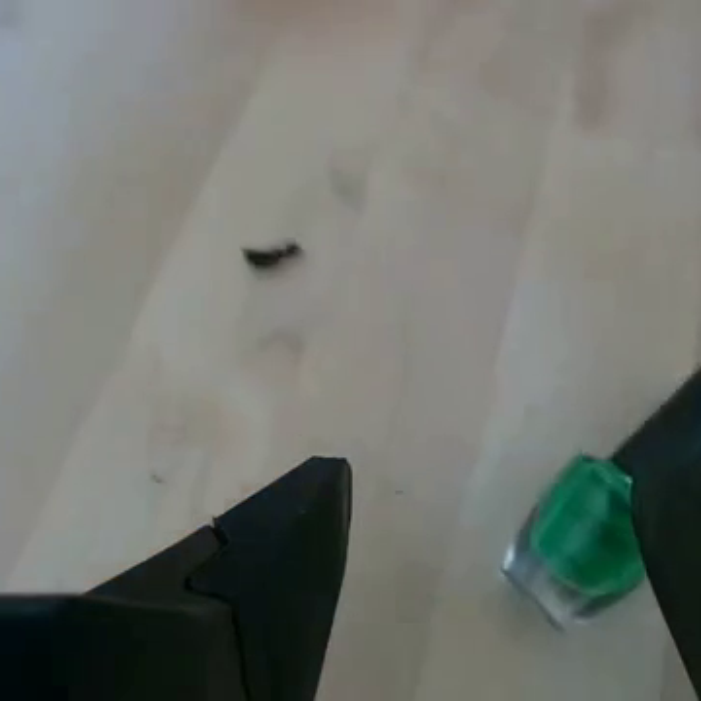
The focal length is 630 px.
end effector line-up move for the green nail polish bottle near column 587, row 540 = 2.0 cm right; 2.1 cm down.
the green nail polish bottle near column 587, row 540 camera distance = 12.4 cm.
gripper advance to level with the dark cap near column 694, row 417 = 2.7 cm.
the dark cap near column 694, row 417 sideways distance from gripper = 4.6 cm right.
